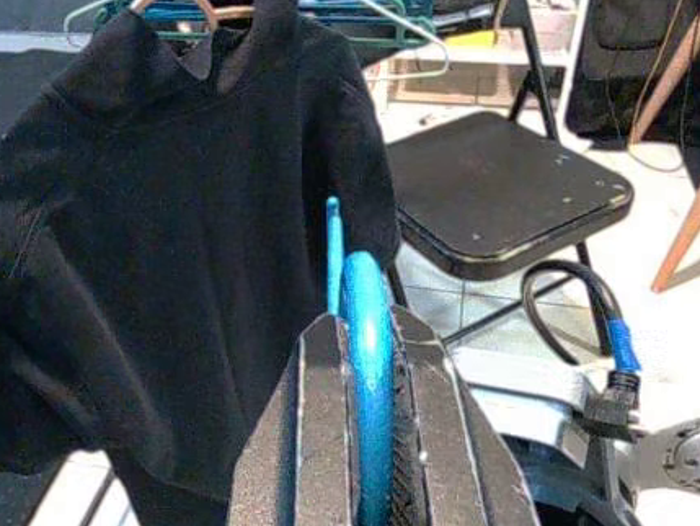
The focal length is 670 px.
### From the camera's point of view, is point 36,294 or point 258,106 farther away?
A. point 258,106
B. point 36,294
A

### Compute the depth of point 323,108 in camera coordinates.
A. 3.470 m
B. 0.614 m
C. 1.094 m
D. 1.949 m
B

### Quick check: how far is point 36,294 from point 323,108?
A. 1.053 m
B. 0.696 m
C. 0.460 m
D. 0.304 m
D

